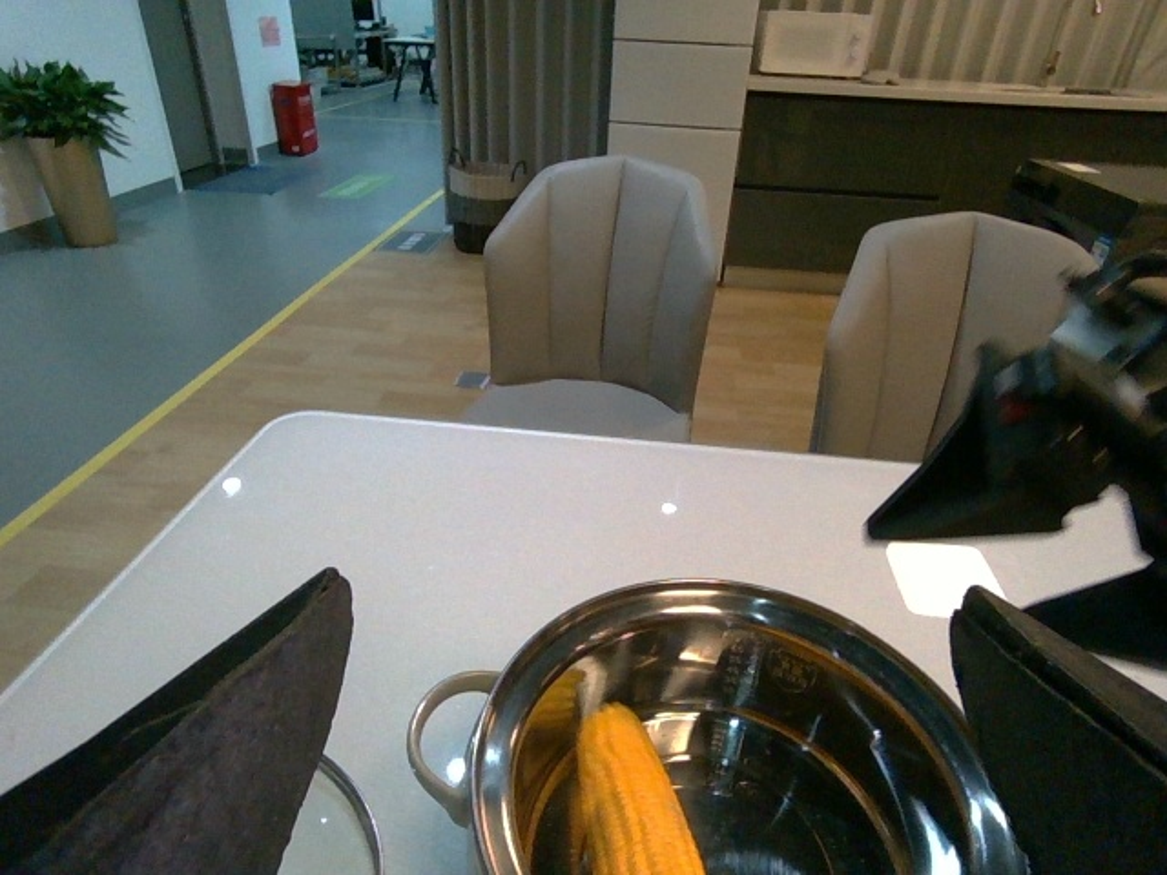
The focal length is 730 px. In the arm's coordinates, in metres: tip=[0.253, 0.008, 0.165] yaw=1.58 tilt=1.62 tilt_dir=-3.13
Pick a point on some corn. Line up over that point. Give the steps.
Corn: pixel (629, 806)
Going straight down, the gripper lands: below the picture
Gap right in the picture ≈ 0.019 m
Gap up in the picture ≈ 0.133 m
Picture right, in the arm's axes = (cos(yaw), sin(yaw)) = (cos(1.58), sin(1.58)) = (-0.009, 1.000)
Picture up, in the arm's axes = (-sin(yaw), cos(yaw)) = (-1.000, -0.009)
Move = gap right × picture right + gap up × picture up = 0.019 × (-0.009, 1.000) + 0.133 × (-1.000, -0.009) = (-0.133, 0.018) m
Goal = tip + move = (0.253, 0.008) + (-0.133, 0.018) = (0.120, 0.026) m
Length of the move = √((-0.133)² + 0.018²) = 0.134 m
Lined up already (within 0.02 m)? 0.134 ≥ 0.02, so no
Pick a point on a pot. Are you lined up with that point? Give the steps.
Pot: pixel (815, 755)
Going straight down, the gripper lands: below the picture
Gap right in the picture ≈ 0.131 m
Gap up in the picture ≈ 0.201 m
Picture right, in the arm's axes = (cos(yaw), sin(yaw)) = (cos(1.58), sin(1.58)) = (-0.009, 1.000)
Picture up, in the arm's axes = (-sin(yaw), cos(yaw)) = (-1.000, -0.009)
Move = gap right × picture right + gap up × picture up = 0.131 × (-0.009, 1.000) + 0.201 × (-1.000, -0.009) = (-0.202, 0.129) m
Goal = tip + move = (0.253, 0.008) + (-0.202, 0.129) = (0.051, 0.137) m
Length of the move = √((-0.202)² + 0.129²) = 0.240 m
Lined up (within 0.02 m)? 0.240 ≥ 0.02, so no
